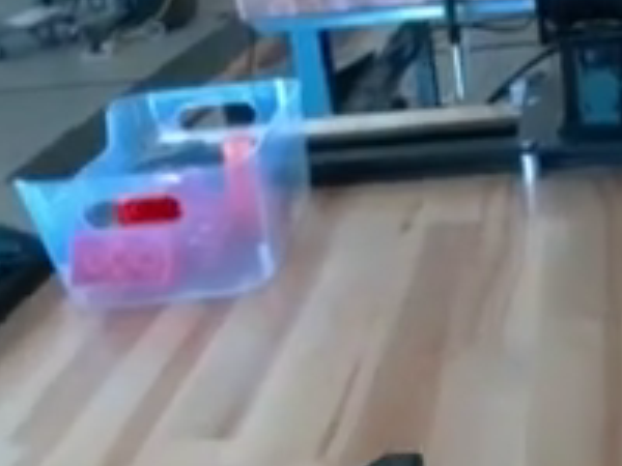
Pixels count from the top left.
Query: Report the depth value at the spot at column 293, row 250. Measure in cm. Return JSON.
Result: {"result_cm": 66.6}
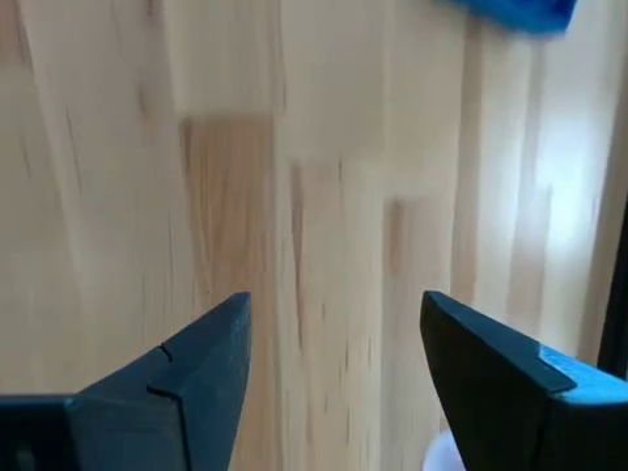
Query: Report the depth value at the spot at column 98, row 261. Measure in cm. Return JSON.
Result: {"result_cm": 16.0}
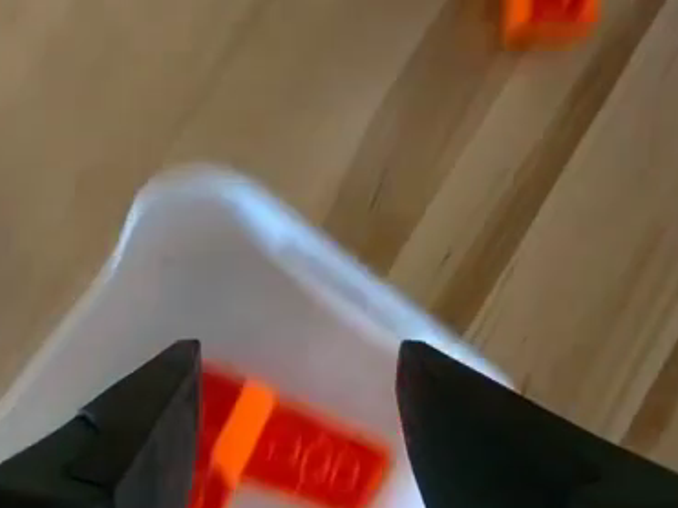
Query: Report the depth value at the spot at column 147, row 121. Measure in cm. Return JSON.
Result: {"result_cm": 24.3}
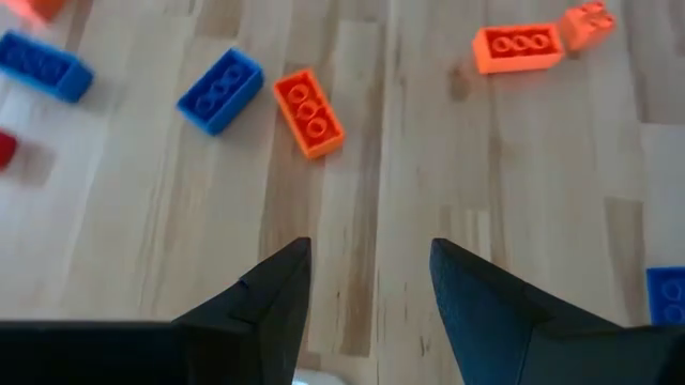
Query: Report the depth value at the spot at column 552, row 266. Measure in cm. Return JSON.
Result: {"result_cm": 26.2}
